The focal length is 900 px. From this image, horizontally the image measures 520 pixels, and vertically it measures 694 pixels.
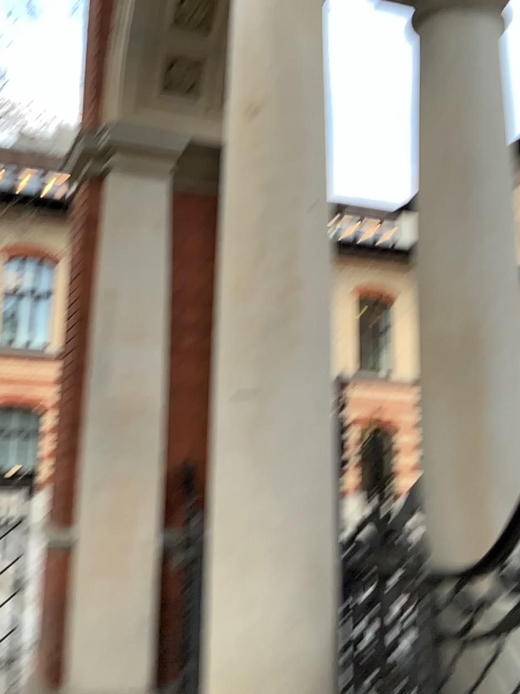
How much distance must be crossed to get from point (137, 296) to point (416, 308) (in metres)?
2.12

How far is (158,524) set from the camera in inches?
184

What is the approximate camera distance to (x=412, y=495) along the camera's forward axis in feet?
9.55

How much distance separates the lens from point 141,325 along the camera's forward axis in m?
4.82

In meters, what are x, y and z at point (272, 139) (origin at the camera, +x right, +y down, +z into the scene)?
(0.04, -0.66, 2.82)

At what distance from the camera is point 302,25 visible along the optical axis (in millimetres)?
2880

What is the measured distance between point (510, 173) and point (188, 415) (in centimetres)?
235

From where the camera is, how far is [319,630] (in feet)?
8.58

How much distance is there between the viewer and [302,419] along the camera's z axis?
268 cm

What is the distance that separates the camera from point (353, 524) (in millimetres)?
2880

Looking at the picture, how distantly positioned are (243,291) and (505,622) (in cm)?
116

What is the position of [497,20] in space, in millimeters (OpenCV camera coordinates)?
(879, -1205, 3234)

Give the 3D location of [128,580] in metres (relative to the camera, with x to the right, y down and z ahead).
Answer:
(-0.65, 1.15, 4.61)

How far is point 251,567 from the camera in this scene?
2.58 meters

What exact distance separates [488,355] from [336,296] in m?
0.55

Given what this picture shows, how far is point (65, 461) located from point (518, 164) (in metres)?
2.95

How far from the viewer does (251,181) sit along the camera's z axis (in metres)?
2.80
